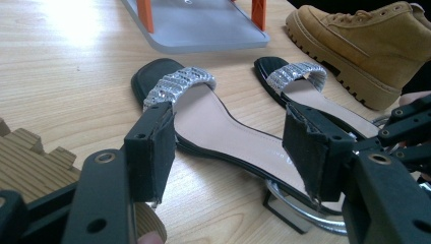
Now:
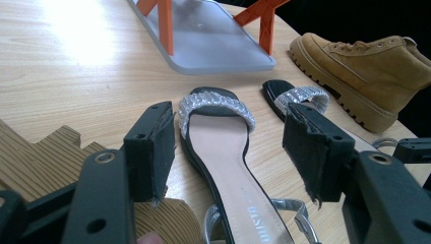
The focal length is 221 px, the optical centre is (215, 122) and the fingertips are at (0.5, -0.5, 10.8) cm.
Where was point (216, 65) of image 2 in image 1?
[203, 43]
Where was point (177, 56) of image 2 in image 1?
[160, 34]
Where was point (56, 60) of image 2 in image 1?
[17, 41]
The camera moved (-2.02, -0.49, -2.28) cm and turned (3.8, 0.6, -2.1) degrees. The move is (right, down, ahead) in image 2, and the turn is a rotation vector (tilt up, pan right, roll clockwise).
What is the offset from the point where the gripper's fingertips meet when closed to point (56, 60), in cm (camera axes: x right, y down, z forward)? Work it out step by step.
Same point in image 1: (17, 41)
Lens distortion: small
Corrected for the turn = (17, 41) rotated by (-3.8, -0.6, 2.1) degrees = (20, 50)
Parallax in x = 20 - 56 = -36 px
Pixels from centre = 20 - 215 = -195 px
Depth = (focal length × move right - pixels from centre × move ahead) / parallax = (221 × (-2.02) - (-195) × (-2.28)) / (-36) = (-446.42 - 444.6) / (-36) = -891.02 / (-36) = 24.8 cm
Right of the camera ≈ -18.0 cm
Down from the camera ≈ -7.0 cm
Offset = (right, down, depth) - fingertips = (-18.0, -7.0, 24.8) - (0.5, -0.5, 10.8) = (-18.5, -6.5, 14.0) cm
Would closing now pinch that exact spot? no
